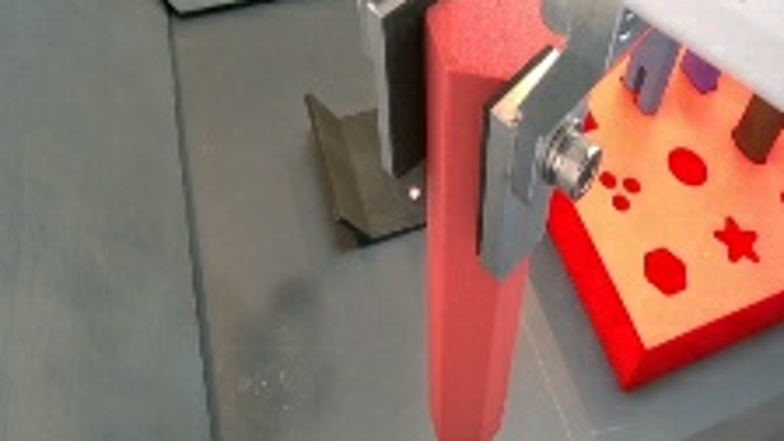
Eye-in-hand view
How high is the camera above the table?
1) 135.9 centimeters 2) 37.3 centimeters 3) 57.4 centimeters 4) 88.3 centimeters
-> 2
